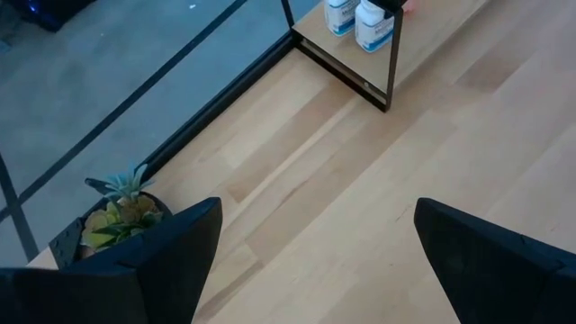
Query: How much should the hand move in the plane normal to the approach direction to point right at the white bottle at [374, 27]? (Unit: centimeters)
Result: 9.2 centimeters to the right / 9.3 centimeters up
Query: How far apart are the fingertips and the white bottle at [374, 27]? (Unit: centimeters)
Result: Approx. 32.1 centimeters
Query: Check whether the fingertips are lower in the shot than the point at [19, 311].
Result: No
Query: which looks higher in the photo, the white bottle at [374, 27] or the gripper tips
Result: The white bottle at [374, 27]
